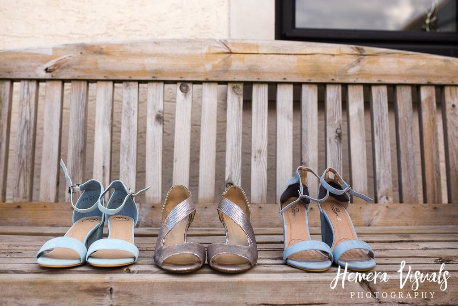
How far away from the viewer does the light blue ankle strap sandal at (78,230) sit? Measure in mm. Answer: Approximately 751 mm.
